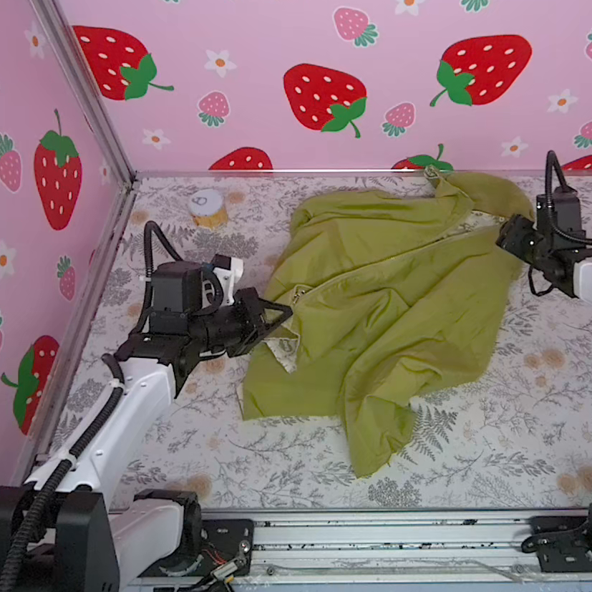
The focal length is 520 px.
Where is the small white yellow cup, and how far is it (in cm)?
(207, 209), 110.6 cm
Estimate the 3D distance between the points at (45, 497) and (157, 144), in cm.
91.9
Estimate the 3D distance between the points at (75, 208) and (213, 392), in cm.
47.6
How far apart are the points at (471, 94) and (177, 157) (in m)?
0.691
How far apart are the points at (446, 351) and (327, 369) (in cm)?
21.6
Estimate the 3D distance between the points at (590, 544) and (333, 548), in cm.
36.6
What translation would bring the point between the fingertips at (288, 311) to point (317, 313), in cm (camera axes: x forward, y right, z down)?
4.6, 4.3, 1.1
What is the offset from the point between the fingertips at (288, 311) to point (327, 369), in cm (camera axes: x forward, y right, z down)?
7.4, 5.8, 11.3
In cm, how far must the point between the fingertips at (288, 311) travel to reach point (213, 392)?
22.4
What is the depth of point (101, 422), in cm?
49.8
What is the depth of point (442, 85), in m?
1.097
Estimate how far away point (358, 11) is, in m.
0.978
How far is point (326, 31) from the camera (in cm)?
100.2
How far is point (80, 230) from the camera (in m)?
1.029
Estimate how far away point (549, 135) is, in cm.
119.4
